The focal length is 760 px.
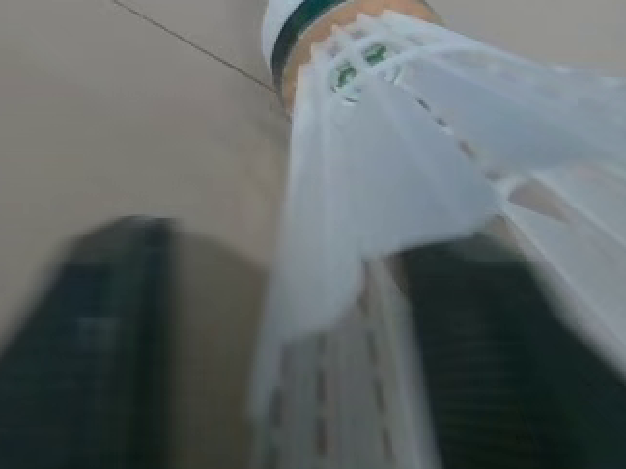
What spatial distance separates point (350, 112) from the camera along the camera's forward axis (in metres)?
0.107

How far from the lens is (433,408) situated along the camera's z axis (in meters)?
0.077

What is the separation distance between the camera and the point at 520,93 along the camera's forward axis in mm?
122

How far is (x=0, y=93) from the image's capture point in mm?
107

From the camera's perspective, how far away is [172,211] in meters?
0.110

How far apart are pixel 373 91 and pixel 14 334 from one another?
0.199 ft

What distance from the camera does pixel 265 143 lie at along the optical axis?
0.123 meters

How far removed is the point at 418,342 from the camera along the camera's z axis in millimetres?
79

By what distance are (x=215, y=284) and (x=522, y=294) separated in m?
0.039

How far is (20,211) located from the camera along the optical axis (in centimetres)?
9.9

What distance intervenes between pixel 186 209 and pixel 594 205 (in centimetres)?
6.4

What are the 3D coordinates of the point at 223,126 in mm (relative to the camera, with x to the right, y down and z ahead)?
(-15, -18, 121)

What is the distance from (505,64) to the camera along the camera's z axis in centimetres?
12.5

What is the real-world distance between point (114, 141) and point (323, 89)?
0.106 ft

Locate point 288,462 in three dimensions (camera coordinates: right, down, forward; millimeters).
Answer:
(-3, 26, 90)

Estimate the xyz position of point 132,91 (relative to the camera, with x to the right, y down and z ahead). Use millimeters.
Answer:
(-29, -23, 117)

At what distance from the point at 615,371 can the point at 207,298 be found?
47mm
